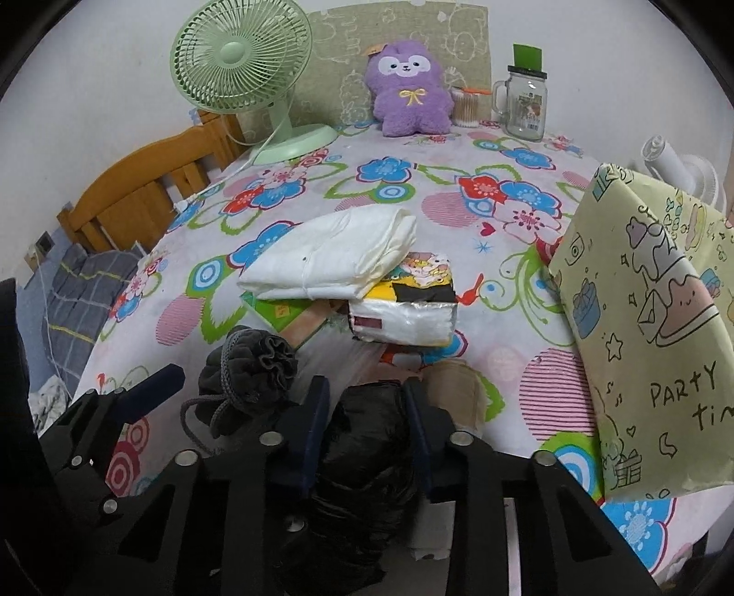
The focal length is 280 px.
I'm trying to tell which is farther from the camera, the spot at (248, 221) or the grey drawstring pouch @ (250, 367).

The spot at (248, 221) sits farther back.

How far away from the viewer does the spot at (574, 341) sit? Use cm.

Looks like 14.5 centimetres.

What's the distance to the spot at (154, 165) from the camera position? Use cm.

Its depth is about 51.9 centimetres.

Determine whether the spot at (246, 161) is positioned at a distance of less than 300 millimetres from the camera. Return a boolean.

false

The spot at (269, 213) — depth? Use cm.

Around 29.4 centimetres.

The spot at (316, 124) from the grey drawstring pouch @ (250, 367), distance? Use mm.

~543 millimetres

